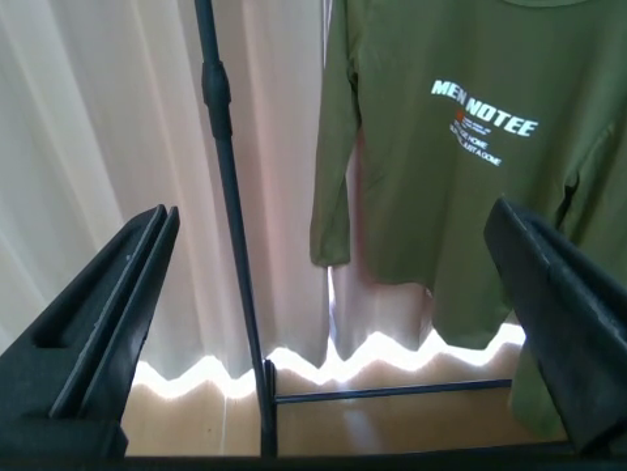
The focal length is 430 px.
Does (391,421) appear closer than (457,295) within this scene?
No

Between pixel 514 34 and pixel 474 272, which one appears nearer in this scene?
pixel 514 34

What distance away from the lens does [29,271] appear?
2.890ft

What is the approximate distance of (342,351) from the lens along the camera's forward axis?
1.114 meters

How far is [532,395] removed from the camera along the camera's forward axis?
647mm

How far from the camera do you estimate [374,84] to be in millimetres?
594

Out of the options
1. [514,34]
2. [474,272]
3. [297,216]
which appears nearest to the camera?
[514,34]

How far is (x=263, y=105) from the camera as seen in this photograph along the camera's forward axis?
75.4 centimetres

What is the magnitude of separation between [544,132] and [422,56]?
6.72 inches

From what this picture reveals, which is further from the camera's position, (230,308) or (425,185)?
(230,308)

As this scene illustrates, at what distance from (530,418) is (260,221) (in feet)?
1.990

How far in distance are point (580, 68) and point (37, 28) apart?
698mm

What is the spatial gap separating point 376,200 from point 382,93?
0.177m

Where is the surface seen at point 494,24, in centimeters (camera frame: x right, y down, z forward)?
(19.3, -22.7, 46.0)

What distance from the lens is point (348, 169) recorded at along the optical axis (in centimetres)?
74.9

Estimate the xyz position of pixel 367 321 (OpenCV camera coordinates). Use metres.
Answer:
(0.132, 0.216, 1.073)

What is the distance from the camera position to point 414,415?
1.050 m

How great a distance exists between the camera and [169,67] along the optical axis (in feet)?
2.205

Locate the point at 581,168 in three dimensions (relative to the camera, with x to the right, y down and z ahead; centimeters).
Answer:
(28.4, -7.1, 45.7)

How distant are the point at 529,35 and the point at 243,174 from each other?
1.747 ft

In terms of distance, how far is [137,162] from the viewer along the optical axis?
0.754 metres

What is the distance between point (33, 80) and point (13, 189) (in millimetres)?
221

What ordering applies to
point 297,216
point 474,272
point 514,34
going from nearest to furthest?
point 514,34, point 474,272, point 297,216
